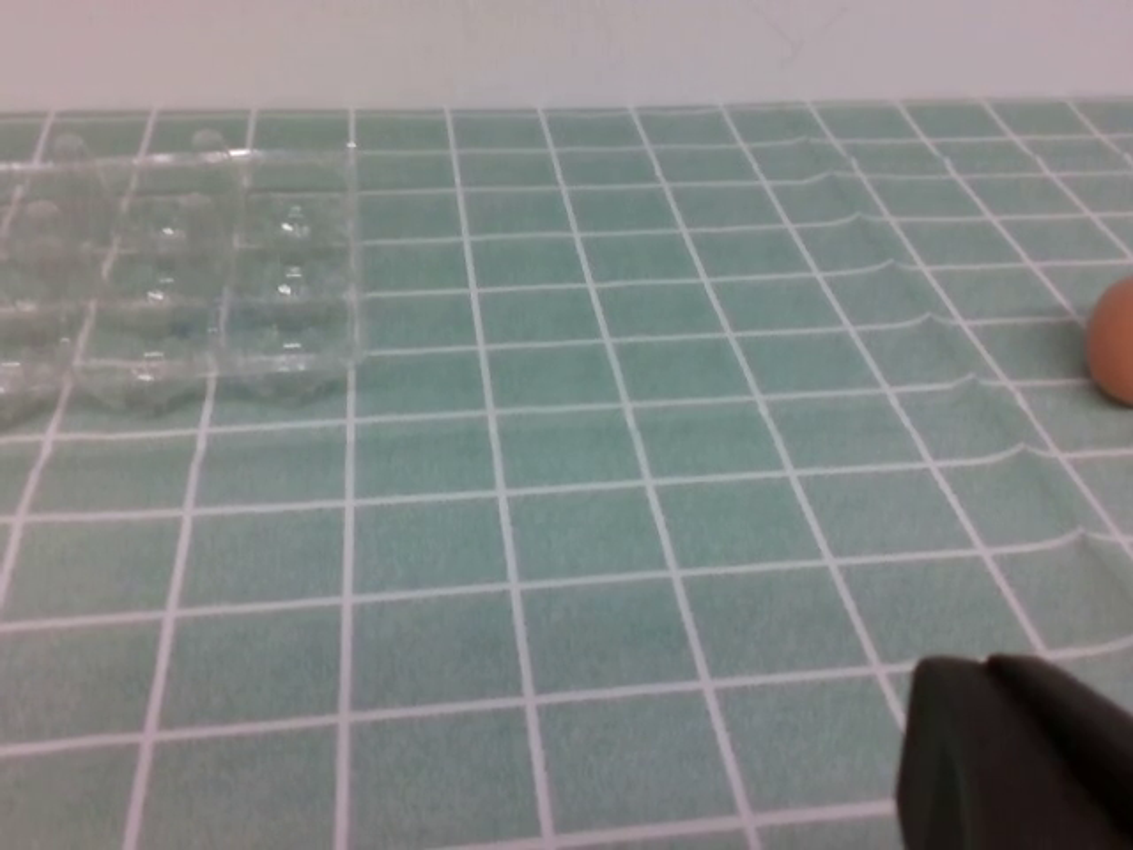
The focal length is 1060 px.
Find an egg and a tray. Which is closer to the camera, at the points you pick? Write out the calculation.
Egg: pixel (1116, 342), depth ≈ 36.2 cm
Tray: pixel (179, 266), depth ≈ 40.7 cm
Depths: 36.2 < 40.7
Answer: egg
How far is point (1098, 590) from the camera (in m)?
0.313
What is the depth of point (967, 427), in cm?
36.4
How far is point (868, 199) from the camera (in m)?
0.473
